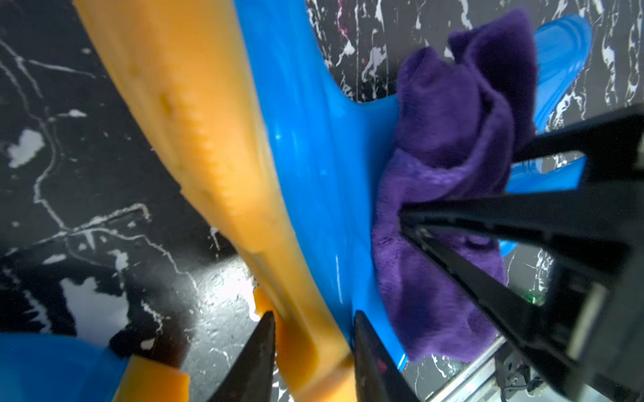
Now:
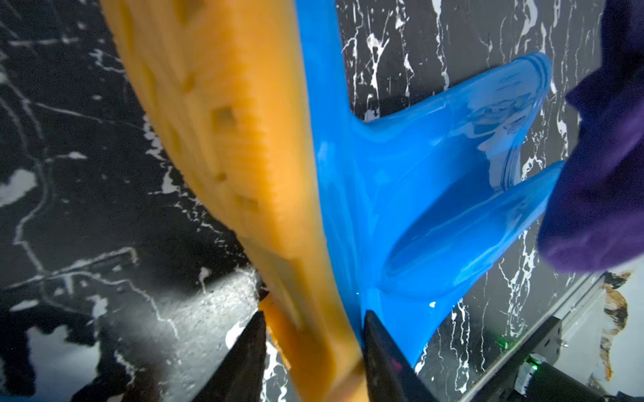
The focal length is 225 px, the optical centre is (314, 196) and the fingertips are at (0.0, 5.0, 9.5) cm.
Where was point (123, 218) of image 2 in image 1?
[130, 175]
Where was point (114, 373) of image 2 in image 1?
[143, 320]
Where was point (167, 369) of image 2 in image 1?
[191, 317]
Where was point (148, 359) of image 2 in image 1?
[172, 309]
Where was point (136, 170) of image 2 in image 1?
[135, 126]
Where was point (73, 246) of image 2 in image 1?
[88, 203]
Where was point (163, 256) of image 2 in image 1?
[173, 213]
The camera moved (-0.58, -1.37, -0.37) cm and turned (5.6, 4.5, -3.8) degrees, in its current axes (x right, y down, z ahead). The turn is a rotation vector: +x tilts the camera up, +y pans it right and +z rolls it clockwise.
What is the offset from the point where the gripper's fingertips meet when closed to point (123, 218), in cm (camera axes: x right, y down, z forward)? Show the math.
Same point in image 1: (130, 175)
Lens distortion: small
Corrected for the turn = (130, 175) rotated by (-5.6, -4.5, 3.8) degrees = (101, 183)
Parallax in y = 183 - 218 = -35 px
Pixels from centre = 183 - 196 = -13 px
Depth = (focal length * move down - pixels from centre * move ahead) / parallax = (225 * (-1.37) - (-13) * (-0.37)) / (-35) = (-308.25 - 4.81) / (-35) = -313.06 / (-35) = 8.9 cm
Right of the camera = (x - centre x) * depth / focal length = (123 - 314) * 8.9 / 225 = -7.6 cm
Down from the camera = (y - centre y) * depth / focal length = (218 - 196) * 8.9 / 225 = 0.9 cm
From the fingertips = (right, down, depth) - fingertips = (-7.6, 0.9, 8.9) - (0.0, 5.0, 9.5) = (-7.6, -4.1, -0.6) cm
Between the fingers? no
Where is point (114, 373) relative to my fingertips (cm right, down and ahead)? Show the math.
Same point in image 1: (143, 320)
Lens distortion: small
Corrected for the turn = (143, 320) rotated by (-5.6, -4.5, 3.8) degrees = (91, 347)
Parallax in y = 347 - 373 = -26 px
Pixels from centre = 347 - 196 = 151 px
Depth = (focal length * move down - pixels from centre * move ahead) / parallax = (225 * (-1.37) - 151 * (-0.37)) / (-26) = (-308.25 - (-55.87)) / (-26) = -252.38 / (-26) = 9.7 cm
Right of the camera: about -8.6 cm
Down from the camera: about 7.2 cm
From the fingertips = (right, down, depth) - fingertips = (-8.6, 7.2, 9.7) - (0.0, 5.0, 9.5) = (-8.6, 2.2, 0.2) cm
Between the fingers? no
